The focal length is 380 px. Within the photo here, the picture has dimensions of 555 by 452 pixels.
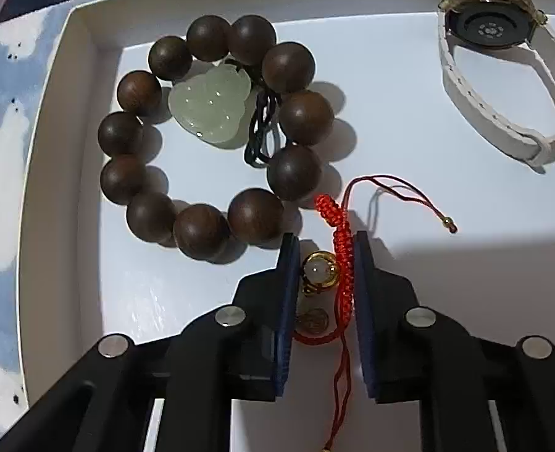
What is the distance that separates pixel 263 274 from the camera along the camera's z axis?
0.321 feet

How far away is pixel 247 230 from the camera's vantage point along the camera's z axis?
12.4 cm

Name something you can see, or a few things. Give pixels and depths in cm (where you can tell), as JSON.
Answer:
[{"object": "white strap", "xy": [510, 128], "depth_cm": 12.0}, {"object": "dark wooden bead bracelet", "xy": [300, 113]}, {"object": "white tray", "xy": [41, 190], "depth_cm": 12.1}, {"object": "pale jade pendant", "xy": [213, 104], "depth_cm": 14.2}, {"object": "red cord bracelet", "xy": [325, 204]}]

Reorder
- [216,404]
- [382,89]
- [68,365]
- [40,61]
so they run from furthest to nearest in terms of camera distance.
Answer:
[40,61]
[382,89]
[68,365]
[216,404]

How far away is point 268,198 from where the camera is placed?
0.123 meters

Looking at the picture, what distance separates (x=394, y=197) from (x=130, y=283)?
10.5cm

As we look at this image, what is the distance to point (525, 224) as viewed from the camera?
5.10 inches

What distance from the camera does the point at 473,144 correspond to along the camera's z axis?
0.458 ft

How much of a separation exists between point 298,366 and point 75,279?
89 mm

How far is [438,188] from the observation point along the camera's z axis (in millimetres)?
137

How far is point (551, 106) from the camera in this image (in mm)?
140

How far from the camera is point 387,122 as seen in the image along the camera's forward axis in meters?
0.145

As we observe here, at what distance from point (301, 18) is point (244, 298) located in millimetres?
133

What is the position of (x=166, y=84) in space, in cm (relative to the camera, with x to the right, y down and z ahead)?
(-5.0, -6.0, 15.5)

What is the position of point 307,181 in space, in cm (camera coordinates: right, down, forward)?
(1.0, -1.4, 12.3)

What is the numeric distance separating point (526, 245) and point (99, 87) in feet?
0.650

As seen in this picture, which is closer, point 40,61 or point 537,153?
point 537,153

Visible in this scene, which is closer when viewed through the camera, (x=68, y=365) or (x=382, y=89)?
(x=68, y=365)
